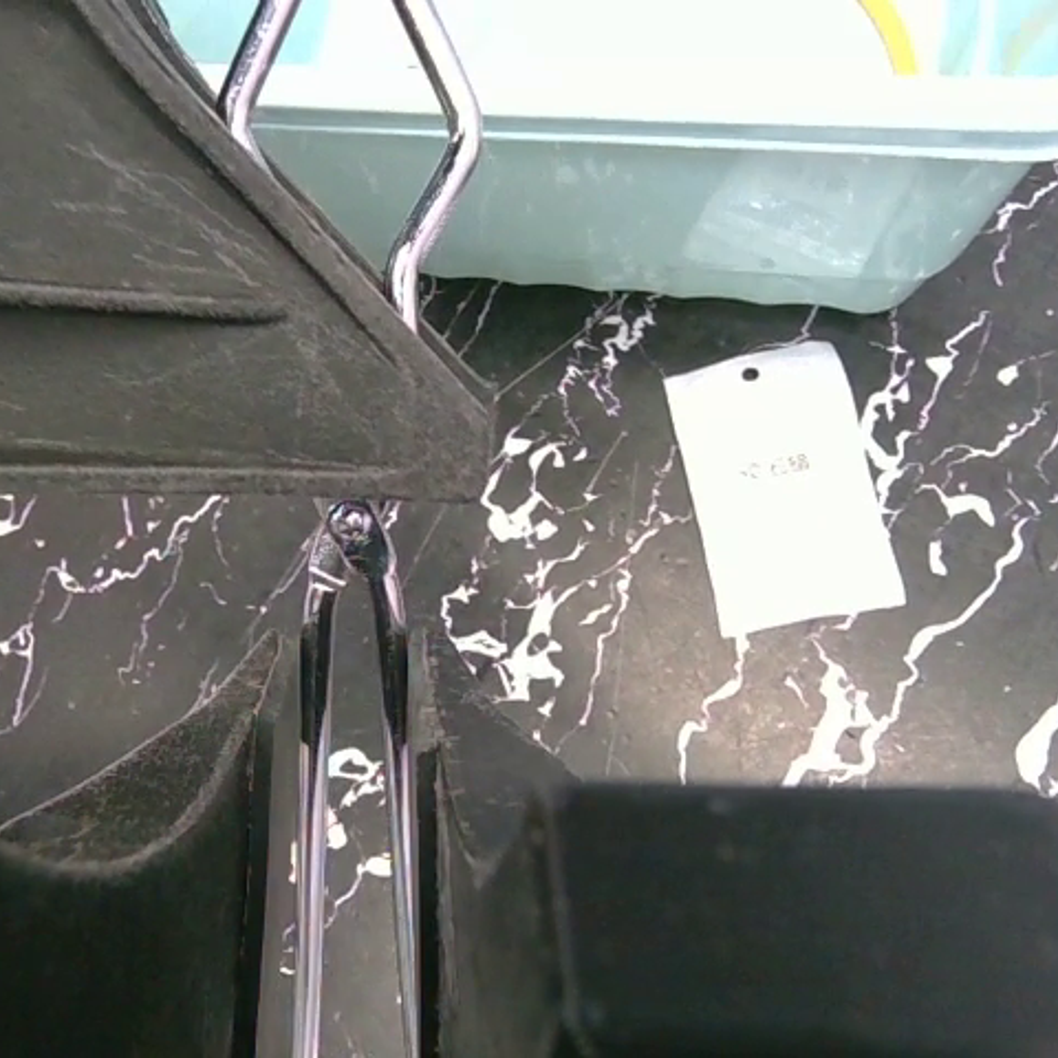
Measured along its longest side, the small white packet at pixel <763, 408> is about 9.4 cm.
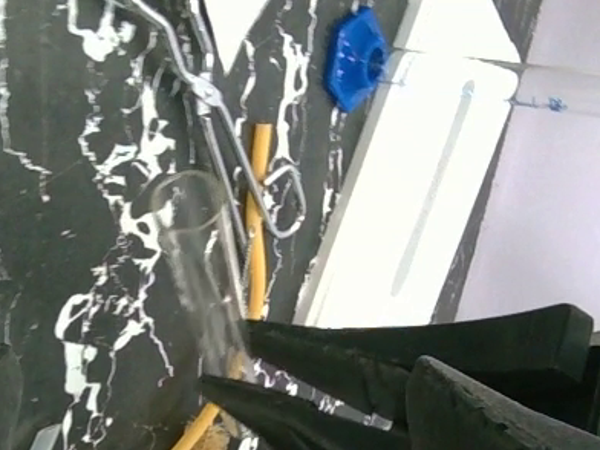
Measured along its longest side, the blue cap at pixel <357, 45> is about 5.6 cm.
